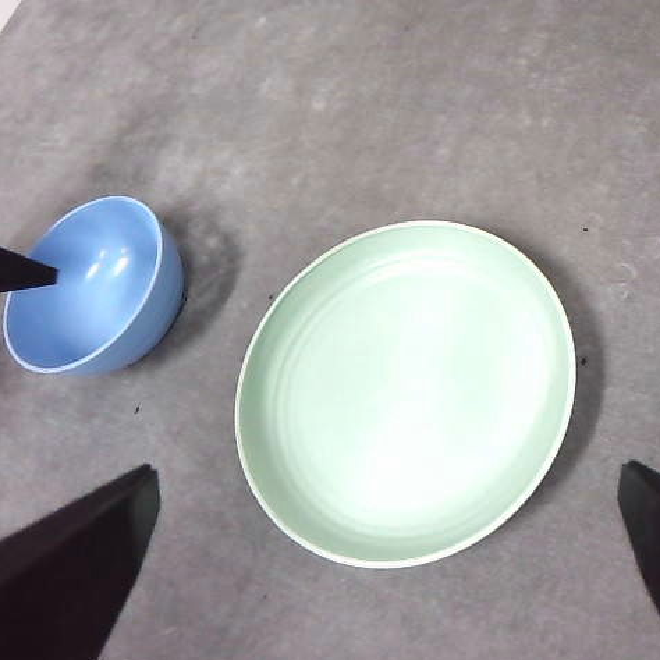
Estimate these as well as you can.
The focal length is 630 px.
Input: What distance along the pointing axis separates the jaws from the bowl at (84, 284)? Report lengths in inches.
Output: Around 14 in forward.
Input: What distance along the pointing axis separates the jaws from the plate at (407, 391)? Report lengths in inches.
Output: Around 9 in forward.
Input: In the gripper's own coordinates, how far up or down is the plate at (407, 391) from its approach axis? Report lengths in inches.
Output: Move 4 in down.
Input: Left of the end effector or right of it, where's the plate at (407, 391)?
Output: Right, I think.
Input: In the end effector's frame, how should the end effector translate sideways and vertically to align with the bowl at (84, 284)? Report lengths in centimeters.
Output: Shift 23 cm left and 7 cm down.
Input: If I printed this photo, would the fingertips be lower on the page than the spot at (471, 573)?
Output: No.
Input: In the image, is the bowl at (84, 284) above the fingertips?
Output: Yes.
